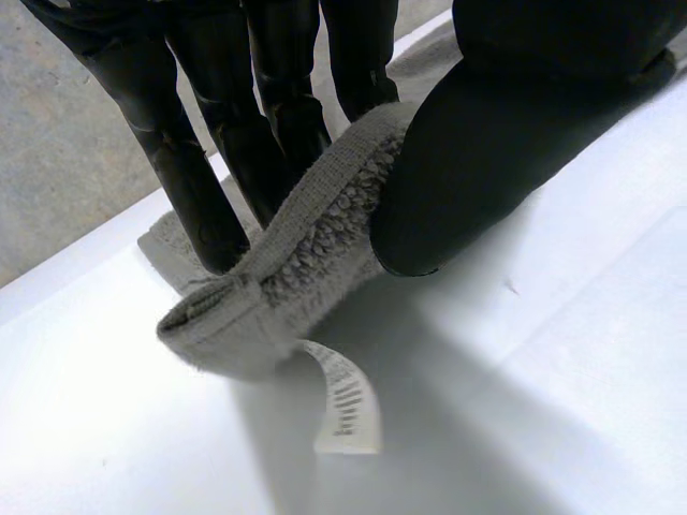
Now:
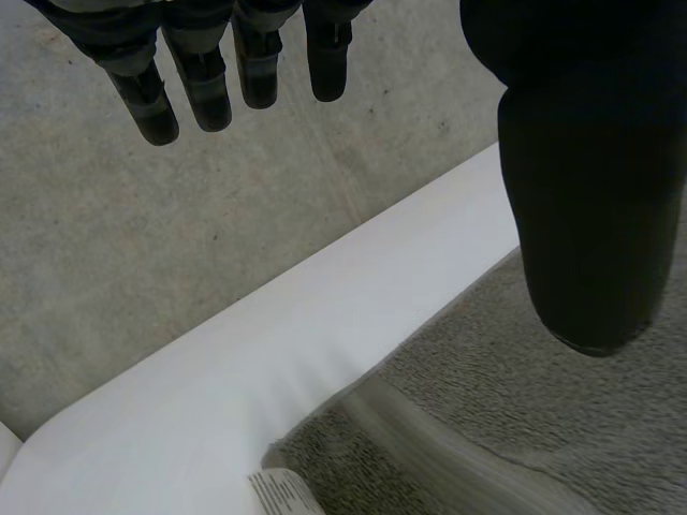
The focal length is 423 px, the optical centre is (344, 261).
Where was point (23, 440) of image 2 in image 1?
out of view
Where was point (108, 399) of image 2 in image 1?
[38, 279]
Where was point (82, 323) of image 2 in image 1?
out of view
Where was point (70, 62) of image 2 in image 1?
out of view
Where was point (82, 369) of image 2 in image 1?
[4, 252]
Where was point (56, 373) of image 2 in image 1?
out of view
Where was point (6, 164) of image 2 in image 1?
out of view
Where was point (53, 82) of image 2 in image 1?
out of view
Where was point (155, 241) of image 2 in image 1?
[71, 104]
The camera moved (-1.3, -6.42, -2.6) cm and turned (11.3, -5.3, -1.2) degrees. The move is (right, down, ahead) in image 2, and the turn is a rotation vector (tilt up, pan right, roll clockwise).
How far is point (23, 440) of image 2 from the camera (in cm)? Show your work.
Same point in image 1: out of view, so can't triangulate
Depth ~ 55.7 cm
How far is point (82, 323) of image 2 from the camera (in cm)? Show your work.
Same point in image 1: out of view, so can't triangulate
Depth ~ 57.2 cm
